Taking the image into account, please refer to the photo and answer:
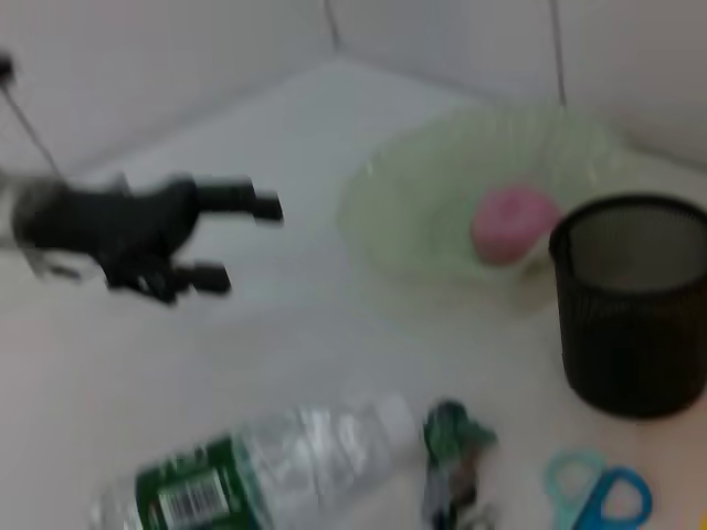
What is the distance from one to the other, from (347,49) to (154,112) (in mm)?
257

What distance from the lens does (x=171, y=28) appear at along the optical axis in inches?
31.34

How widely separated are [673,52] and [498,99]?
0.689 feet

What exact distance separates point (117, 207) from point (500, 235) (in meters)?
0.26

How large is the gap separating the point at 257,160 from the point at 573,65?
377 millimetres

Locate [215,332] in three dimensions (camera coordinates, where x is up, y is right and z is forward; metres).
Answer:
(-0.054, -0.119, 0.548)

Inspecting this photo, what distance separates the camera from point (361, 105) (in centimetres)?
83.4

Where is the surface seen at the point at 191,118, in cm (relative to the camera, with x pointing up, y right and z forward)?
(18.7, -21.4, 85.0)

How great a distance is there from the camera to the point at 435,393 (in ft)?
1.42

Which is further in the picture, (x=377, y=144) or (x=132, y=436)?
(x=377, y=144)

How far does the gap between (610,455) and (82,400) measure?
385 millimetres

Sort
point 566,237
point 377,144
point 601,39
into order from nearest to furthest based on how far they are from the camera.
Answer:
point 566,237 < point 601,39 < point 377,144

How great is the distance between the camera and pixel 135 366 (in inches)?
21.29

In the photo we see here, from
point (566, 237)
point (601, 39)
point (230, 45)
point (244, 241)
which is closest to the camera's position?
point (566, 237)

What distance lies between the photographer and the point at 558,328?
451 mm

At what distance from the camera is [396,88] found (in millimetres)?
827

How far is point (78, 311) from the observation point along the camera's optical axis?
2.067ft

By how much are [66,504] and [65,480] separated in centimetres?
2.2

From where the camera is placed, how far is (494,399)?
41.8 centimetres

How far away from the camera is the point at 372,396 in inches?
17.53

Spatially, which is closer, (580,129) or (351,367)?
(351,367)

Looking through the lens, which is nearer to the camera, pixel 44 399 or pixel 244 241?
pixel 44 399

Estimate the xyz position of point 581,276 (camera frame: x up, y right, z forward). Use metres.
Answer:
(-0.006, 0.132, 0.401)
